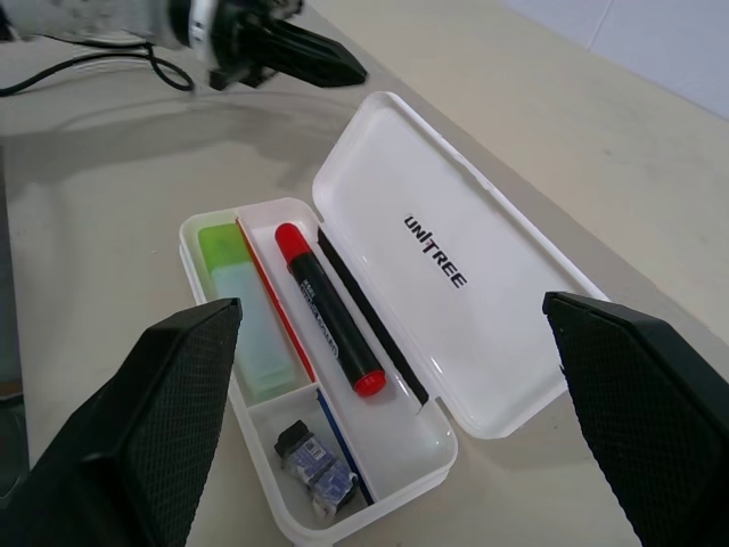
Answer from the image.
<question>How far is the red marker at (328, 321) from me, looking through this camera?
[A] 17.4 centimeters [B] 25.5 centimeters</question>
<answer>[B] 25.5 centimeters</answer>
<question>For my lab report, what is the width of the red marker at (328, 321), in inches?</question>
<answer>0.7 inches</answer>
